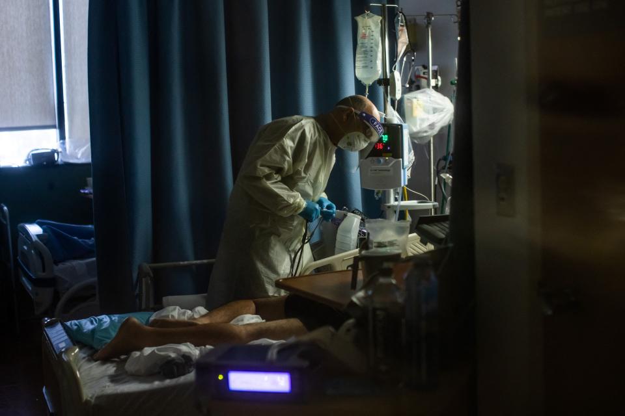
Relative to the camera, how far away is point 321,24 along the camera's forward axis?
12.1 feet

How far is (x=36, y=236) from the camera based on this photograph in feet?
11.7

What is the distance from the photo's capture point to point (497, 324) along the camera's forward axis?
1395 mm

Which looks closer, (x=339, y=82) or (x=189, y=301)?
(x=189, y=301)

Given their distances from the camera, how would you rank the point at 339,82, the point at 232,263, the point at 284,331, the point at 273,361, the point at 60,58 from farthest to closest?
the point at 60,58
the point at 339,82
the point at 232,263
the point at 284,331
the point at 273,361

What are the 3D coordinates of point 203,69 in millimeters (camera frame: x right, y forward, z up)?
(-555, 3279, 708)

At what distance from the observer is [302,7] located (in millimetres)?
3533

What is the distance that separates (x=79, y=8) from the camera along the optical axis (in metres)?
4.41

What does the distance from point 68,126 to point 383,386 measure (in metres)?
3.83

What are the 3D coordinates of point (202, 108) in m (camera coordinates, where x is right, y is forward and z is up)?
(-0.56, 3.31, 0.51)

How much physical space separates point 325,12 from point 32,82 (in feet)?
7.07

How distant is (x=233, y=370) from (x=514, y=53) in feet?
2.73

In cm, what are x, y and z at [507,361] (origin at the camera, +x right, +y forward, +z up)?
(41, 137, -33)

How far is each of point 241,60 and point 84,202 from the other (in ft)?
6.11

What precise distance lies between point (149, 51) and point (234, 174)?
76 cm

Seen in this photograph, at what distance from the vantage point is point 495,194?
1.36 m

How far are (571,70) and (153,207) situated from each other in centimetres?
243

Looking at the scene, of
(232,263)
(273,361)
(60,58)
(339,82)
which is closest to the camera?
(273,361)

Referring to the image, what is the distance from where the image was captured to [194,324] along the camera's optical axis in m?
2.14

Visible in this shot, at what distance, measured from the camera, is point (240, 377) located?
1.25m

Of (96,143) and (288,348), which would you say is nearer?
(288,348)

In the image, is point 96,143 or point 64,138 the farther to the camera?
point 64,138

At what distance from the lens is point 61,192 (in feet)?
14.6
